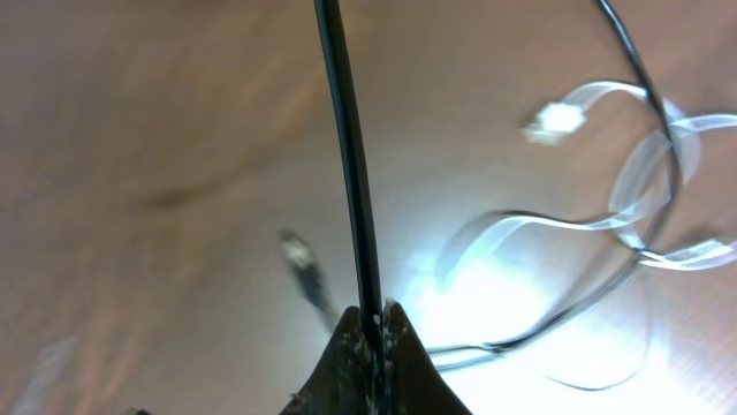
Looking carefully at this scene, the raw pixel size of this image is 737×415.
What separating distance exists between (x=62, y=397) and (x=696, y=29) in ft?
1.614

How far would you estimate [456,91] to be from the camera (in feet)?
0.751

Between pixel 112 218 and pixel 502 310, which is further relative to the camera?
pixel 502 310

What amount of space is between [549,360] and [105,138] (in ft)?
1.136

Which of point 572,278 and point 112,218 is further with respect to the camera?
point 572,278

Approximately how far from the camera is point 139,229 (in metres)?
0.239

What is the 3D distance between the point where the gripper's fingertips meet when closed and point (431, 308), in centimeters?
18.4

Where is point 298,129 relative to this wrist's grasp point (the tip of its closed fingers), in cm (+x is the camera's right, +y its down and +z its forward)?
(-4.0, -8.1, 13.4)

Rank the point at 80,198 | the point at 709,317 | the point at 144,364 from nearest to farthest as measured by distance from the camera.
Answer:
1. the point at 80,198
2. the point at 144,364
3. the point at 709,317

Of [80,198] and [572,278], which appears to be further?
[572,278]

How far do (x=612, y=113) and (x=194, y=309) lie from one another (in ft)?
1.008

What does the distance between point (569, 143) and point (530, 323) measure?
5.26 inches

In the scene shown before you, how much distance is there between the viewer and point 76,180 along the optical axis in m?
0.228

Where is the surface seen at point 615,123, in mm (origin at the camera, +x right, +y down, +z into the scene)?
(163, -53, 241)

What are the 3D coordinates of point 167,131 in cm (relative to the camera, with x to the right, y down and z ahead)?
(-11.9, -4.4, 22.4)

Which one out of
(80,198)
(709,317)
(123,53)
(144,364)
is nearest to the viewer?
(123,53)

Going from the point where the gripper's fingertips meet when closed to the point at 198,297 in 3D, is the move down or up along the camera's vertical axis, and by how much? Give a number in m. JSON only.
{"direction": "down", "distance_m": 0.028}

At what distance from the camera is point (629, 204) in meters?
0.257

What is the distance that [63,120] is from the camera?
219 millimetres

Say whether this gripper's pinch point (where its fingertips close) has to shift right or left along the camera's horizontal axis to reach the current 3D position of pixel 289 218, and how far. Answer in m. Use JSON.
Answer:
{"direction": "left", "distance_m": 0.049}

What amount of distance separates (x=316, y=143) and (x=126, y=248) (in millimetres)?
142

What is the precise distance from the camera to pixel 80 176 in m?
0.228

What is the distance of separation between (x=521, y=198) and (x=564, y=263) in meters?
0.062

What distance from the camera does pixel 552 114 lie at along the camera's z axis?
0.776 ft

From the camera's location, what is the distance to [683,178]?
255mm

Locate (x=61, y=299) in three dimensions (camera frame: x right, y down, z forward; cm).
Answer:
(-20.4, 6.3, 24.9)

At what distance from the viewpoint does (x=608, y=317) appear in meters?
0.281
